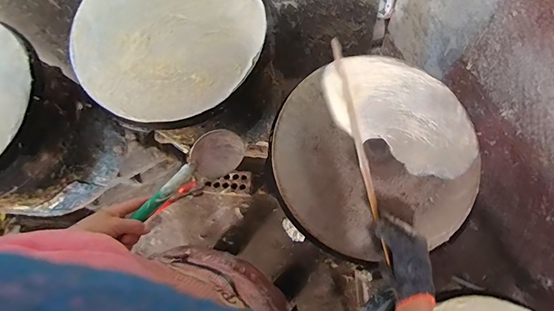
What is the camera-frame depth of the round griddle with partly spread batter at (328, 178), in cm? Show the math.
Edges: (269, 158), (480, 158)
True span parallel to the image plane ≈ 39.0 cm
Apparent span = 480 - 269 = 211 px
Focal length ≈ 360 px
Distance from the camera = focal length · true span / apparent span = 360 · 39.0 / 211 = 66.5 cm
